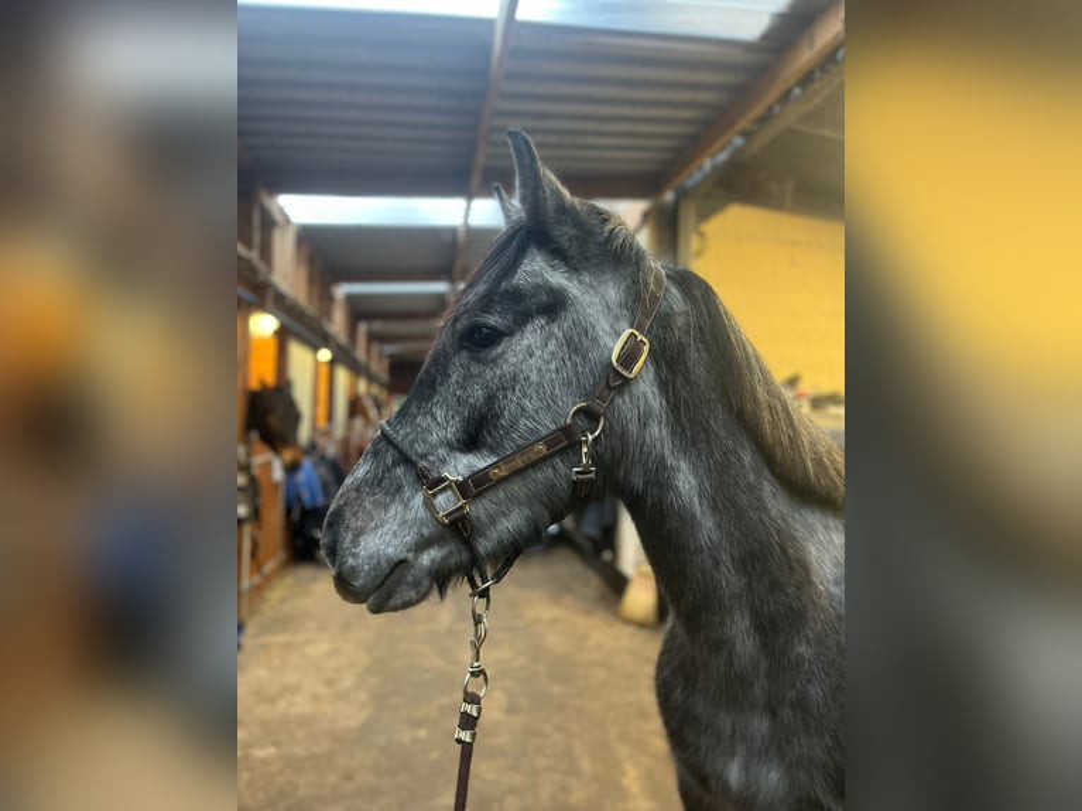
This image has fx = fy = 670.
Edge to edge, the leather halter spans 10.0 inches.
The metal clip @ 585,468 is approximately 1.2 inches in width.
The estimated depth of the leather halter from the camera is 31.8 inches.
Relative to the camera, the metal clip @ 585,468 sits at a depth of 31.9 inches.
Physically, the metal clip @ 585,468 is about 3.1 inches in length.
